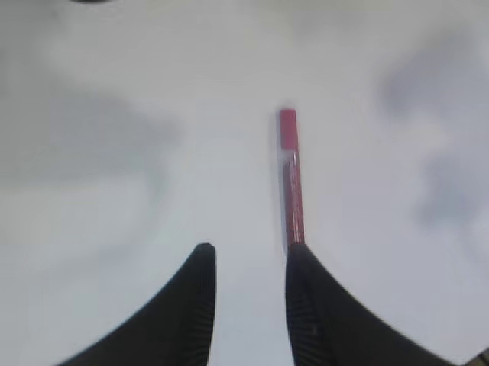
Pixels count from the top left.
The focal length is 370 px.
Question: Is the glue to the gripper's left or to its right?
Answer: right

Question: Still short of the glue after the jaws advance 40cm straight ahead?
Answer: no

